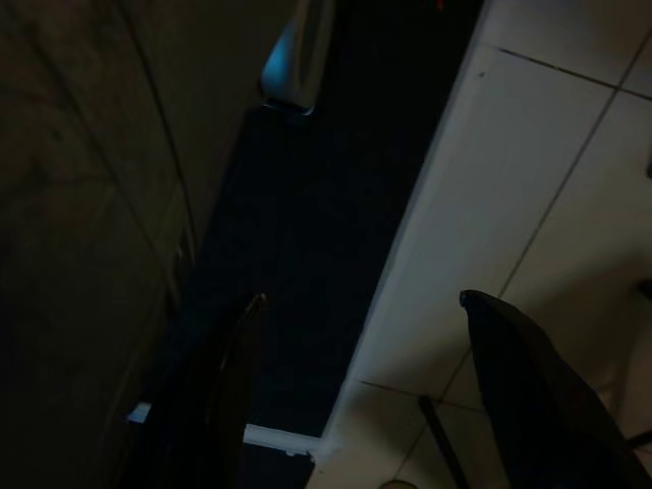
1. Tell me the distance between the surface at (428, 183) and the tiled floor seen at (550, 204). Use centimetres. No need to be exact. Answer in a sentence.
The real-world distance between the surface at (428, 183) and the tiled floor seen at (550, 204) is approximately 22 centimetres.
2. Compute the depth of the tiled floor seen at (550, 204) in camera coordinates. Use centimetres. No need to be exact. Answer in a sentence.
In camera coordinates, the tiled floor seen at (550, 204) has a depth of 71 centimetres.
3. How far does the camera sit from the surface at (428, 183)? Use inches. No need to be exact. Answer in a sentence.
From the viewpoint of this photo, the surface at (428, 183) is 27 inches away.
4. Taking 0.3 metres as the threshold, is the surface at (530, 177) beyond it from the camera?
Yes.
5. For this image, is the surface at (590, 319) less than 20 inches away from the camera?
No.
